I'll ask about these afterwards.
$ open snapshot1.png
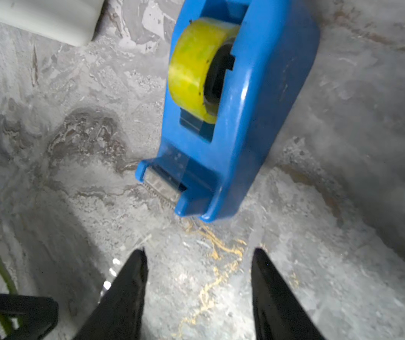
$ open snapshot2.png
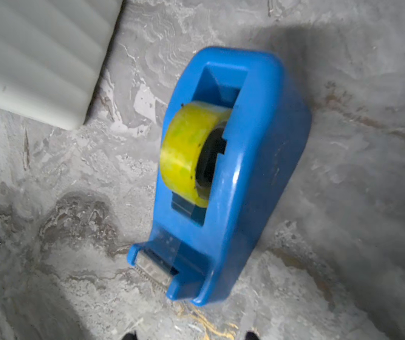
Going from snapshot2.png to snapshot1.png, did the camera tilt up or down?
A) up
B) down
B)
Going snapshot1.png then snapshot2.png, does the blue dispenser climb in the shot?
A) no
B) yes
A)
